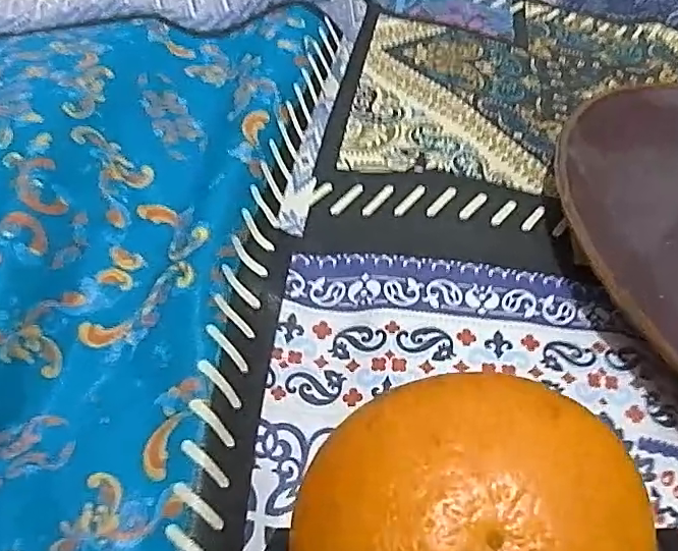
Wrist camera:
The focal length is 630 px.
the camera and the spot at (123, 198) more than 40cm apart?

no

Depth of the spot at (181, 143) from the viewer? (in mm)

Roughly 210mm.

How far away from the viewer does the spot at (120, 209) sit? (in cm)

I'd say 18.6cm.

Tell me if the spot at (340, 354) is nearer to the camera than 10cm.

no

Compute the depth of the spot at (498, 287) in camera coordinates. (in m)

Roughly 0.175m from the viewpoint.

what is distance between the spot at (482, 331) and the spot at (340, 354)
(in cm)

Just about 3.9cm.

